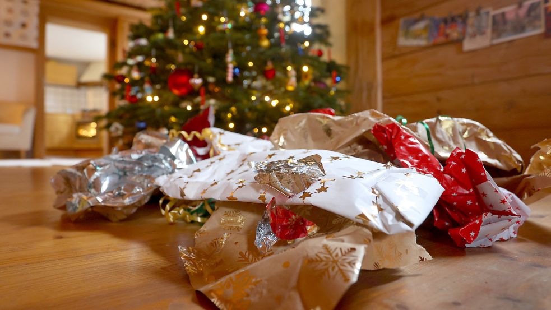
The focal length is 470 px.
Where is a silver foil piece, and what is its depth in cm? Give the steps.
Pixel: (117, 180)
Opposite edges: (54, 203), (192, 153)
Apparent size = sqrt((192 - 54)^2 + (203 - 153)^2) = 147 px
Real size: about 29.3 cm
Depth = focal length * real size / apparent size = 470 * 29.3 / 147 = 93.7 cm
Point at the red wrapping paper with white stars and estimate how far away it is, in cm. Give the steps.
Pixel: (461, 190)
Opposite edges: (376, 124), (514, 236)
Apparent size = sqrt((514 - 376)^2 + (236 - 124)^2) = 178 px
Real size: about 27.2 cm
Depth = focal length * real size / apparent size = 470 * 27.2 / 178 = 71.8 cm
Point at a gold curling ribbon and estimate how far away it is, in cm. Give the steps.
Pixel: (183, 210)
Opposite edges: (159, 207), (211, 213)
Apparent size = sqrt((211 - 159)^2 + (213 - 207)^2) = 52 px
Real size: about 10.2 cm
Depth = focal length * real size / apparent size = 470 * 10.2 / 52 = 92.2 cm
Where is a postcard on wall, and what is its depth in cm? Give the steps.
Pixel: (478, 30)
Opposite edges: (472, 50), (485, 9)
Apparent size = sqrt((485 - 472)^2 + (50 - 9)^2) = 43 px
Real size: about 15.5 cm
Depth = focal length * real size / apparent size = 470 * 15.5 / 43 = 169.4 cm
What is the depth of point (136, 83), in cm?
222.4
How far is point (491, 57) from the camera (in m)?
1.677
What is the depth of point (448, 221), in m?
0.760
